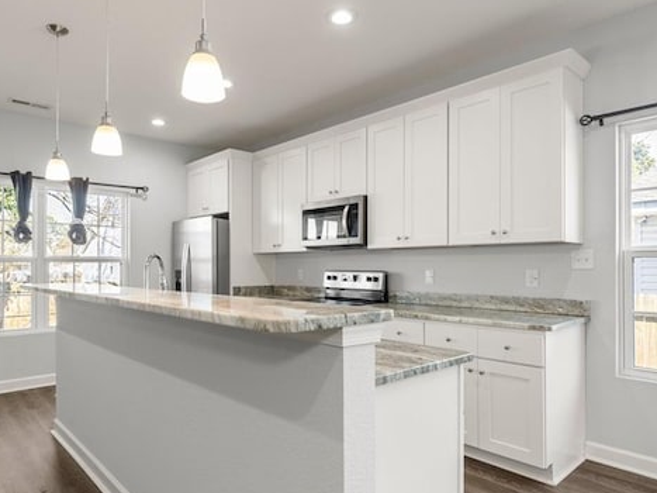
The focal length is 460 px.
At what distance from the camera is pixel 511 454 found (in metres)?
2.67

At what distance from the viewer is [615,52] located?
2932 millimetres

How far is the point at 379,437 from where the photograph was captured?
4.48 ft

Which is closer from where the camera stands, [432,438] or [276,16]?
[432,438]

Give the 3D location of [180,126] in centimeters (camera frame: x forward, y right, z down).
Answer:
(482, -158, -128)

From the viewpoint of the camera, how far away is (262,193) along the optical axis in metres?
4.91

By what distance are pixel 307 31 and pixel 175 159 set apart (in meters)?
3.04

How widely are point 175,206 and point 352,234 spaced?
8.34 ft

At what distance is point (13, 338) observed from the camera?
418 cm

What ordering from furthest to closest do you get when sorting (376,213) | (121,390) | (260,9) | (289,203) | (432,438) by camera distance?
1. (289,203)
2. (376,213)
3. (260,9)
4. (121,390)
5. (432,438)

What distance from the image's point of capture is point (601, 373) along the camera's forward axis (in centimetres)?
290

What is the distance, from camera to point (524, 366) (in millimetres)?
2621

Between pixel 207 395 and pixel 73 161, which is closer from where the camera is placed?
pixel 207 395

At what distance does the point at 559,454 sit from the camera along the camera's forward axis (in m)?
2.63

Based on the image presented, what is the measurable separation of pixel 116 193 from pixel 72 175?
47 centimetres

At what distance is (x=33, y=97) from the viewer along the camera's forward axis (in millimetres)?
3888

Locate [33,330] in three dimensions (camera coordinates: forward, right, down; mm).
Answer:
(4346, -2947, 835)

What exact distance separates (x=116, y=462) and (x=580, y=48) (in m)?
3.68

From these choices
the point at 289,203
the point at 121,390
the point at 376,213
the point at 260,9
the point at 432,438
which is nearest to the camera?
the point at 432,438

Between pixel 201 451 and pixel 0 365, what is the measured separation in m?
3.63

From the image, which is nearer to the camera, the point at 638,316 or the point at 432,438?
the point at 432,438

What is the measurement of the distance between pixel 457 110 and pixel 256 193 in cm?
242

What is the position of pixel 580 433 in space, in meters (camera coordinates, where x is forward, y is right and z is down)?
(2.87, 1.53, 1.14)
